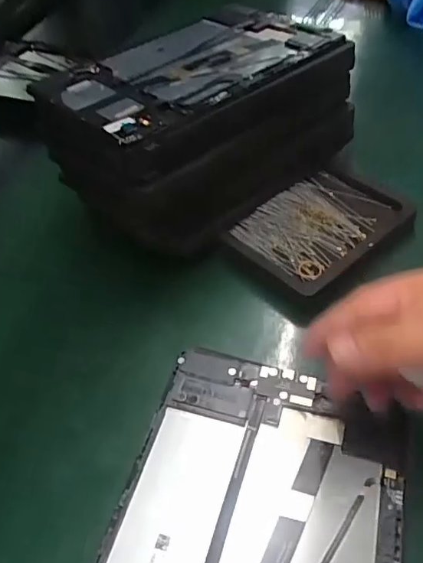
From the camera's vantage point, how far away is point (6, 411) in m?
0.474

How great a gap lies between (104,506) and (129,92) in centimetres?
38.5

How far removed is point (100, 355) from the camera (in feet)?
1.547

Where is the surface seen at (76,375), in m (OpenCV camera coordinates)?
(-0.132, 0.092, 0.478)

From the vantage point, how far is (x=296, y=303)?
1.279ft

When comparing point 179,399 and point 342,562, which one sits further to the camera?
point 179,399

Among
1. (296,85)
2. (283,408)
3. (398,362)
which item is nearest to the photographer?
(398,362)

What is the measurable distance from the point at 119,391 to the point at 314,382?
23.1 centimetres

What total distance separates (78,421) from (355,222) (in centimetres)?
32.5

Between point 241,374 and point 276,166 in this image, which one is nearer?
point 241,374

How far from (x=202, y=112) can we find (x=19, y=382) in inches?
11.97

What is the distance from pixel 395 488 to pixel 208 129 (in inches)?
10.49

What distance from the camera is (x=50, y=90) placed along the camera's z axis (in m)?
0.404

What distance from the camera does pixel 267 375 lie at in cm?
32.1

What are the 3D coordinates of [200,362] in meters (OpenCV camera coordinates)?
(-0.007, 0.054, 0.329)

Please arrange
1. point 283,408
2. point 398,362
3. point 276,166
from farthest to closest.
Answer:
1. point 276,166
2. point 283,408
3. point 398,362

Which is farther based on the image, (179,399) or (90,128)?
(90,128)

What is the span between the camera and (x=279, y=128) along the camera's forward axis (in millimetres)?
422

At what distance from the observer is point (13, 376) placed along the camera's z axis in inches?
18.49

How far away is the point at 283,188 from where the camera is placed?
0.464 metres

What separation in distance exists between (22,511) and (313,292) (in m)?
0.350

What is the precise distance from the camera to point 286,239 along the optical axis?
0.421 metres

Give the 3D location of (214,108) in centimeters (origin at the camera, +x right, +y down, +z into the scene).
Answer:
(0.2, -12.9, 36.6)
